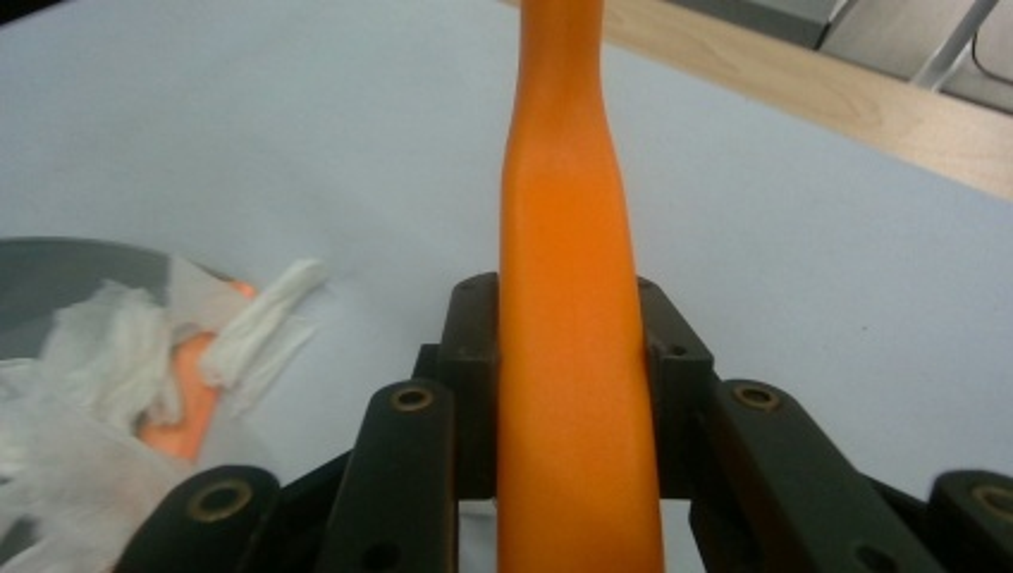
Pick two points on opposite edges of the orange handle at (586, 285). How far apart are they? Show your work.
Actual size ≈ 2.2 cm
Opposite edges: (503, 289), (637, 284)
Apparent size = sqrt((637 - 503)^2 + (289 - 284)^2) = 134 px
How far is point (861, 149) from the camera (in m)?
0.239
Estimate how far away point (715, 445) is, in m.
0.069
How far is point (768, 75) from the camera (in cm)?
30.6
